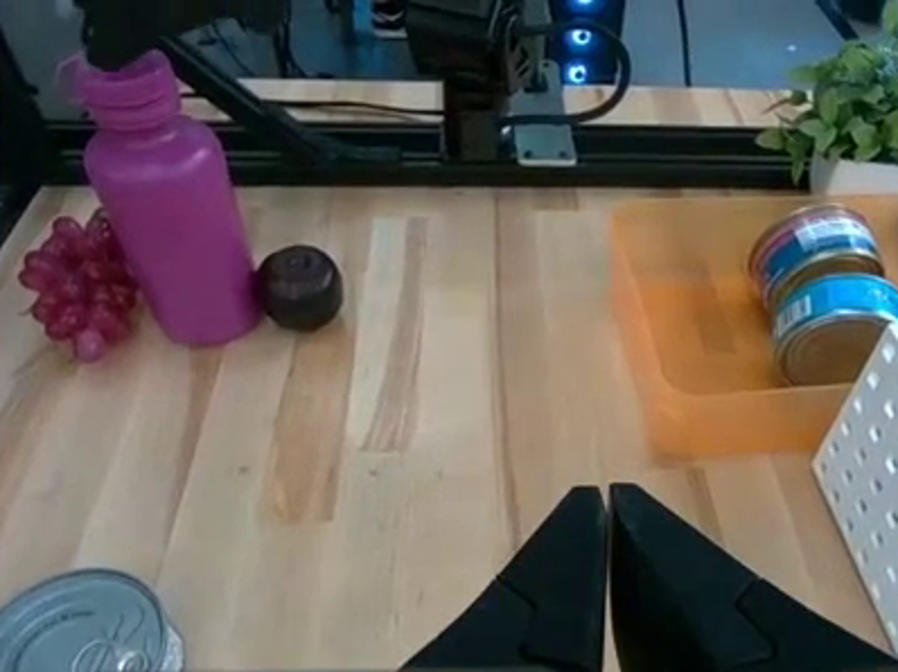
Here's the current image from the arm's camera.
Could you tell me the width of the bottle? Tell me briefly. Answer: Edge to edge, the bottle spans 0.071 m.
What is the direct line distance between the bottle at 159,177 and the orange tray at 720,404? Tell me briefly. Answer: From the bottle at 159,177 to the orange tray at 720,404 it is 0.334 m.
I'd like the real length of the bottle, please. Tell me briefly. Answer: Measured end to end, the bottle is approximately 0.173 m.
